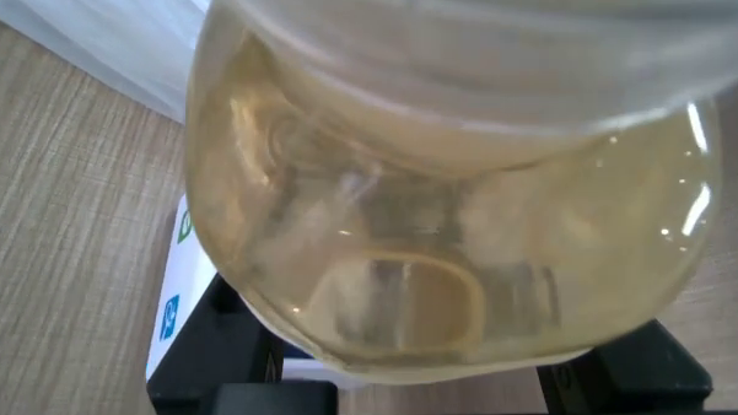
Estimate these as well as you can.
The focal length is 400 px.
From where the camera is, is the spot at pixel (31,60) the more distant one compared to the spot at pixel (50,338)?
(1) Yes
(2) No
(1)
From where this photo was taken, how far away is the spot at pixel (20,252)?
(1) 10 cm
(2) 17 cm
(2)
Would you say the spot at pixel (139,102) lies more than 40 cm from where the camera is?
(1) Yes
(2) No
(2)
How far is the spot at pixel (192,254) from where the picture was taken?
(1) 17 cm
(2) 36 cm
(1)
